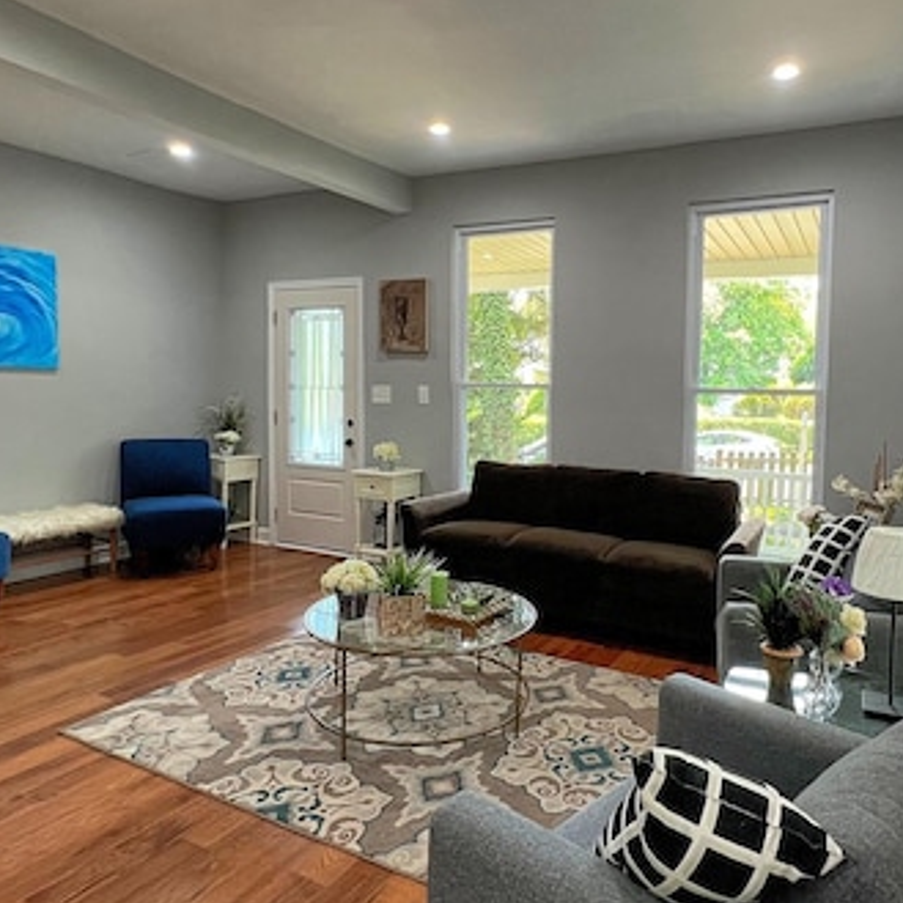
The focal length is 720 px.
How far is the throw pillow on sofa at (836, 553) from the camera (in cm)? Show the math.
Endpoints: (845, 514), (815, 585)
Actual span ≈ 27.5 cm
Span in the image = √((845 − 815)² + (585 − 514)²) = 77 px
Depth = focal length × actual span ÷ span in the image = 720 × 27.5 ÷ 77 = 257.1 cm
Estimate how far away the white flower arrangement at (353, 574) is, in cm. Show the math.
Endpoints: (320, 576), (379, 576)
Actual span ≈ 22.0 cm
Span in the image = 379 − 320 = 59 px
Depth = focal length × actual span ÷ span in the image = 720 × 22.0 ÷ 59 = 268.5 cm
